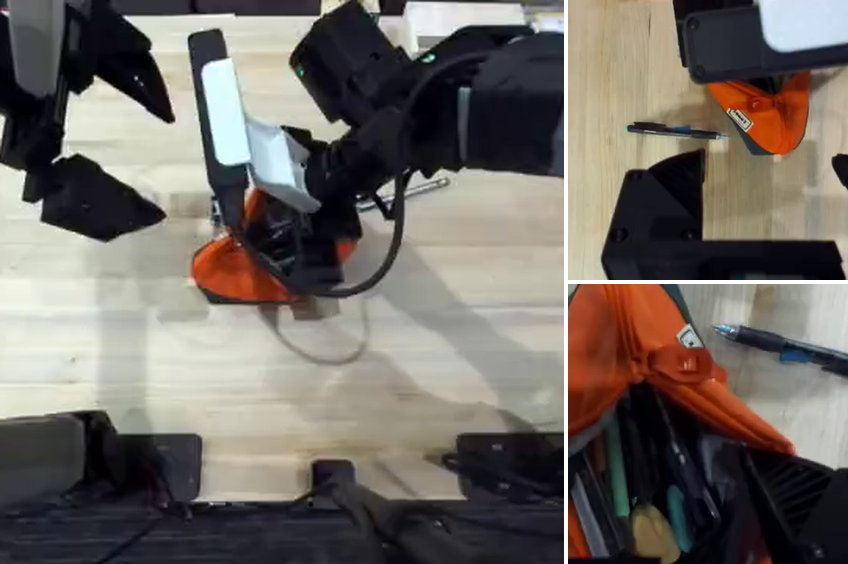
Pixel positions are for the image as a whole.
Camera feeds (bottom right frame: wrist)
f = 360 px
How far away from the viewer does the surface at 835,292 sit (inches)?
11.1 in.
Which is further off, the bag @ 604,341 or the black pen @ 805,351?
The black pen.
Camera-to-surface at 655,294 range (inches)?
8.3 in.
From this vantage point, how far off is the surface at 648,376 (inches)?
7.3 in.
